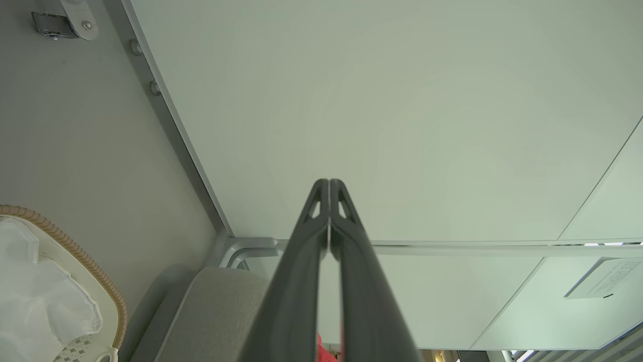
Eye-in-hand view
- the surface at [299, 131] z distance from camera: 25 inches
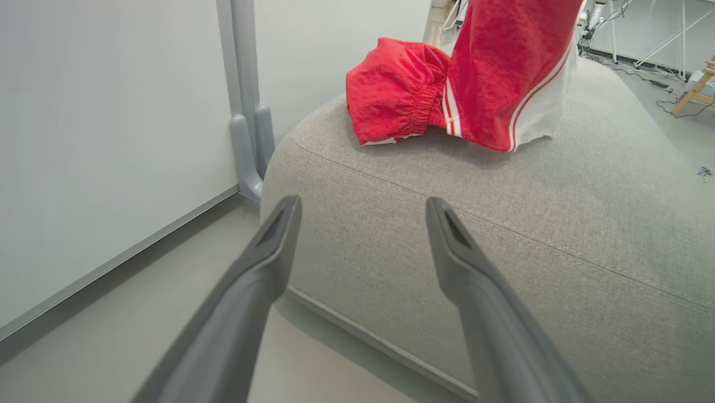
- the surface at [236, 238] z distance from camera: 26 inches
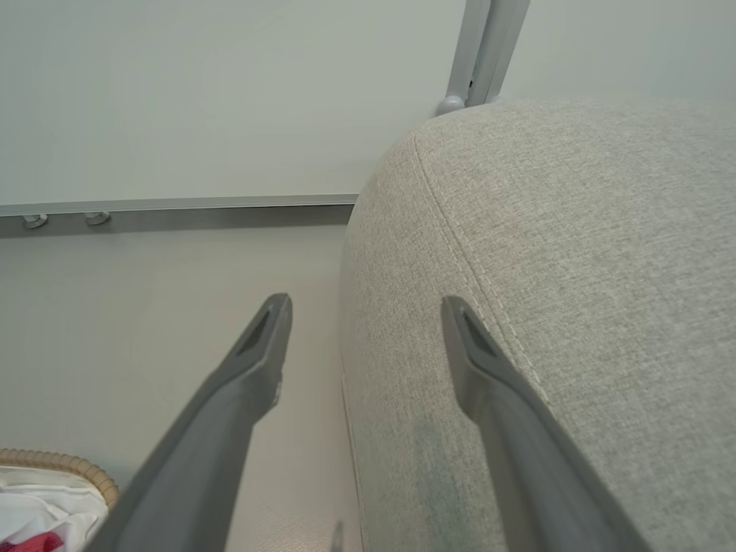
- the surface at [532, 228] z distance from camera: 7 inches
